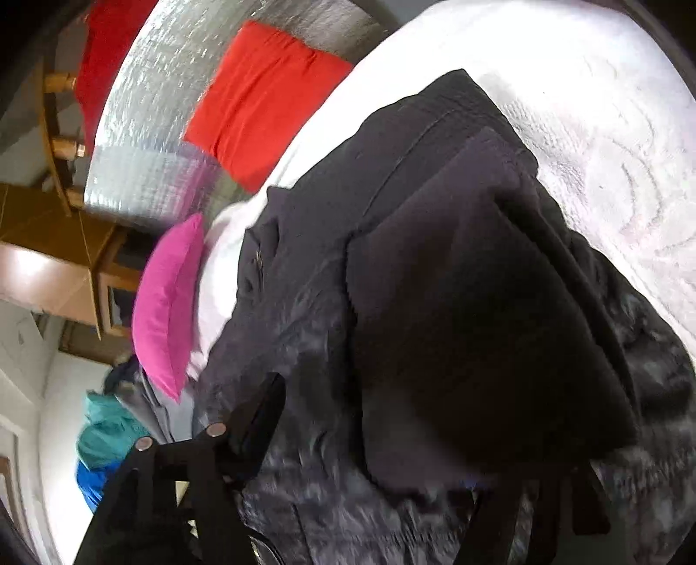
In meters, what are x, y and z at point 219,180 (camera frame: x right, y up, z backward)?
(-0.453, 0.432, -0.759)

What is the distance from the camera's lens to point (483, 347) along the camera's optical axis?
0.241 feet

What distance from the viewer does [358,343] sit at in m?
0.113

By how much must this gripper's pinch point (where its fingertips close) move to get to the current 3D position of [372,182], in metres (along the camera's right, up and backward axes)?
(0.012, 0.116, -0.029)

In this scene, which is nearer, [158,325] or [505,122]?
[505,122]

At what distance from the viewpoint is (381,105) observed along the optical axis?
23.2 cm

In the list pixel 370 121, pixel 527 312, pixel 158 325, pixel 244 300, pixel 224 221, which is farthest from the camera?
pixel 224 221

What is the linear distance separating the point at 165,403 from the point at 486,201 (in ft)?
2.861

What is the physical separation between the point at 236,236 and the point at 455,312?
19.49 inches

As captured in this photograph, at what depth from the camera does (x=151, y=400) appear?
2.094 ft

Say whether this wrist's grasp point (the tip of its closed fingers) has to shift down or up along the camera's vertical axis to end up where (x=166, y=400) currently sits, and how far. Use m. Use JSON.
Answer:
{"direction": "down", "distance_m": 0.242}

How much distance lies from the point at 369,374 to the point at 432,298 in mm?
39

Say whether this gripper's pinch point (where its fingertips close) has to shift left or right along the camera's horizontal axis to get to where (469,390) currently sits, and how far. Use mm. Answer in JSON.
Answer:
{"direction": "right", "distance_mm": 34}

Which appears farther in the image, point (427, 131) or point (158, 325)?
point (158, 325)

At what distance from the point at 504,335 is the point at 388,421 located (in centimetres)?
5.0

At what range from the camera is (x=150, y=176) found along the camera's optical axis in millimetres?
624

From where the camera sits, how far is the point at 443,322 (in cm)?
8.5

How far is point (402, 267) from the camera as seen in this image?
0.106 m

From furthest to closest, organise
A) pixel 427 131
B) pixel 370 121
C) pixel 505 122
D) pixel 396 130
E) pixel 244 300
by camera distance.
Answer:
pixel 244 300 > pixel 370 121 > pixel 396 130 > pixel 427 131 > pixel 505 122

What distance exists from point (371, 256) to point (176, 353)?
1.760 ft

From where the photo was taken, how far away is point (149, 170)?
605mm

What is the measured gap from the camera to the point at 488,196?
0.268 feet

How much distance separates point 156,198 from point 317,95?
681 millimetres

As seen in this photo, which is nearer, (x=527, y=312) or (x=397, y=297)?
(x=527, y=312)

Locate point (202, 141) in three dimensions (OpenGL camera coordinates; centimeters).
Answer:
(-42.6, 47.0, -56.4)

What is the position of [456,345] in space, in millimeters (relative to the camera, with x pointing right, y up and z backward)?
(33, -12, -80)

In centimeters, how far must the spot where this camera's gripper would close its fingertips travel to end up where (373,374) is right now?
3.0
